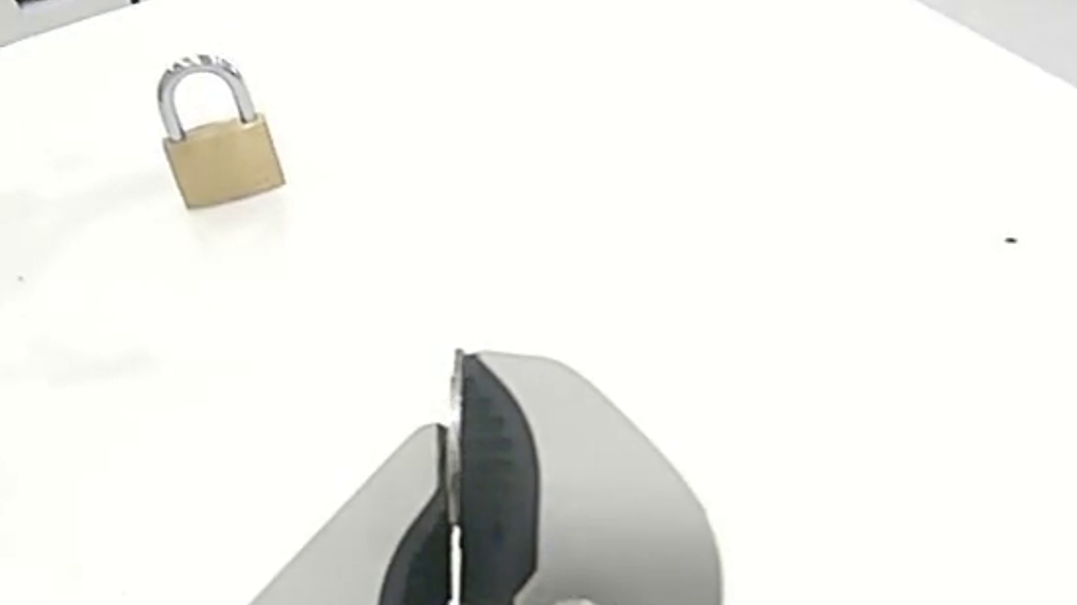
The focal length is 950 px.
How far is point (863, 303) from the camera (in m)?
0.317
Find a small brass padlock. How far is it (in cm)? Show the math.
Pixel: (217, 164)
Edge pixels: (164, 145), (259, 114)
Apparent size = √((259 - 164)² + (145 - 114)²) = 100 px
Physical size ≈ 4.2 cm
Distance = focal length · physical size / apparent size = 950 · 4.2 / 100 = 39.9 cm
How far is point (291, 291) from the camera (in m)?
0.362
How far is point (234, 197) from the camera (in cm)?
40.9
